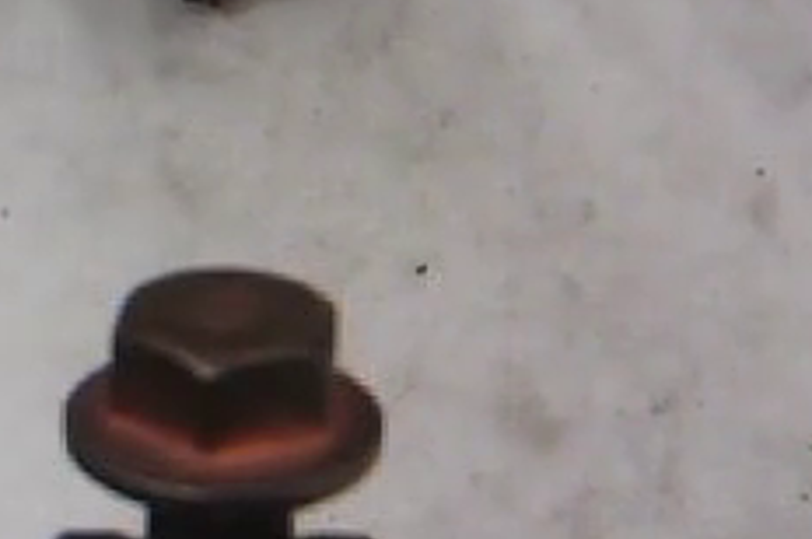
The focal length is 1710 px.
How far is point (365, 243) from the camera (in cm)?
40.1
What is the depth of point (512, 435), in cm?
38.7
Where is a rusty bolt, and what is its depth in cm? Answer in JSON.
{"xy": [225, 400], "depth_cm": 10.0}
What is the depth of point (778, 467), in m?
0.383
